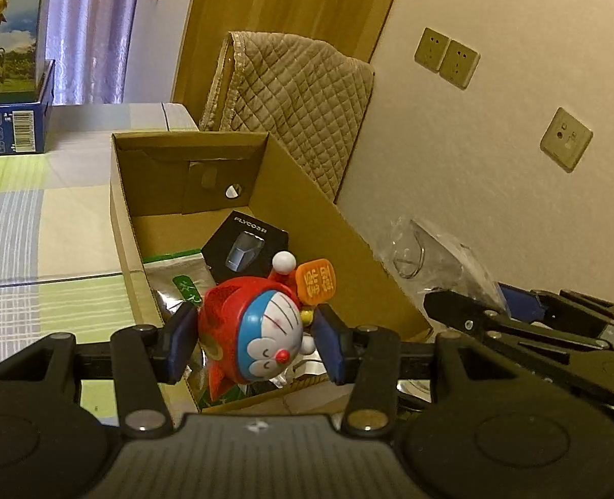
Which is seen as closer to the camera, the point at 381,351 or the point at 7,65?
the point at 381,351

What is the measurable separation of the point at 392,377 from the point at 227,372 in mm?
77

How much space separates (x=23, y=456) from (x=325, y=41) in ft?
3.14

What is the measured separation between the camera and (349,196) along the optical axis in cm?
108.9

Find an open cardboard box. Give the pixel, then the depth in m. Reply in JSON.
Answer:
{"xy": [308, 222], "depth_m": 0.455}

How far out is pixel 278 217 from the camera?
51.3 centimetres

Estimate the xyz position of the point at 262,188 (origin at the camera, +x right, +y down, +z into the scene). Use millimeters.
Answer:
(-63, -86, 533)

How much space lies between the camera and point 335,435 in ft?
0.20

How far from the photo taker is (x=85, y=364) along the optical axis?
88 mm

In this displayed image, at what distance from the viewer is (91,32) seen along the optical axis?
112.8 cm

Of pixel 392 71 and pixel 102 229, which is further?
pixel 392 71

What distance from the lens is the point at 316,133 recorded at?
0.93 metres

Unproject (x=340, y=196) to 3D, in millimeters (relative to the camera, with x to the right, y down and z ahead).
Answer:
(100, -156, 1124)

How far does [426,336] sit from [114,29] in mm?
1525

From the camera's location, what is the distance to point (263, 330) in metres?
0.13

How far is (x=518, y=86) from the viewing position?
2.034 feet

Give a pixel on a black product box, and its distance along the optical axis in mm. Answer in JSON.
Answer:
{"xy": [244, 246], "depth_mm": 444}

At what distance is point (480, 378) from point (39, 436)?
0.318 ft

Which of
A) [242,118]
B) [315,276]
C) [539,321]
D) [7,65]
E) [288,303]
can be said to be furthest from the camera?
[242,118]
